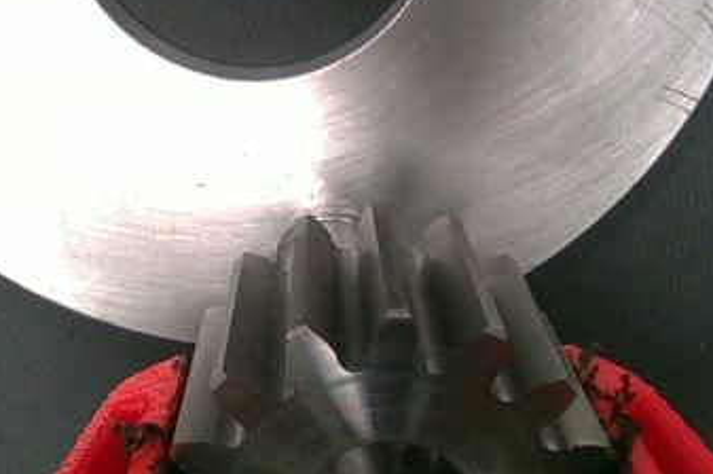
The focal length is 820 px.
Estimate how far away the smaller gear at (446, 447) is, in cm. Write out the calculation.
Physical span: about 4.0 cm
Opposite edges: (185, 404), (594, 472)
Span in the image = sqrt((594 - 185)^2 + (472 - 404)^2) = 415 px
Distance = focal length * physical span / span in the image = 820 * 4.0 / 415 = 7.9 cm
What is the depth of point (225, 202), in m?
0.119
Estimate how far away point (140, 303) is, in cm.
12.5
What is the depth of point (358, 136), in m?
0.116
